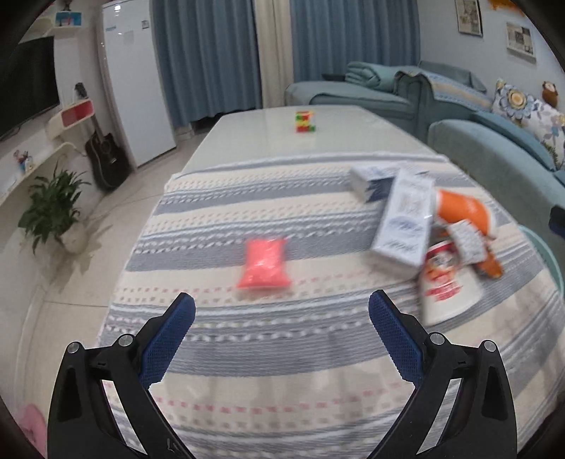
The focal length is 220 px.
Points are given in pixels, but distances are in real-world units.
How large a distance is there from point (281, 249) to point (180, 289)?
0.405 ft

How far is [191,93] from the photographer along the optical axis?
1670 mm

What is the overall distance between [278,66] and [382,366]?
230.2cm

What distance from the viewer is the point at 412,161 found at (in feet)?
1.402

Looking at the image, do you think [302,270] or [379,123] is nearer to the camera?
[302,270]

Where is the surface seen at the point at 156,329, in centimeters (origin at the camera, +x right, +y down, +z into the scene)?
(-5.1, 3.9, 7.1)

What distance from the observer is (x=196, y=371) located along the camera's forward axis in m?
0.153

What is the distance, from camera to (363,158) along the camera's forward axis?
1.424ft

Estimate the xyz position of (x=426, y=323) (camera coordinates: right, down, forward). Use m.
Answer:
(0.136, 0.086, 0.161)

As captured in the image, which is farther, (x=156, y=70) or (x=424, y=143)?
(x=156, y=70)

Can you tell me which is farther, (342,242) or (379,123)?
(379,123)

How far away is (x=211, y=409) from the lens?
127 millimetres

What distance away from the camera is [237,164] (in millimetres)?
445

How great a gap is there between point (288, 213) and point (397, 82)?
4.885 ft

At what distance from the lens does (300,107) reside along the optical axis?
2.992 feet

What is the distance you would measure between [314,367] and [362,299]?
82 mm

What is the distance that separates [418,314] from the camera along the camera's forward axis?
176 millimetres

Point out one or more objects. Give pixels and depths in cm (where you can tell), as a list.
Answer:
- pink plastic packet (264, 265): 21.4 cm
- white-red bag (447, 286): 16.1 cm
- plant (53, 208)
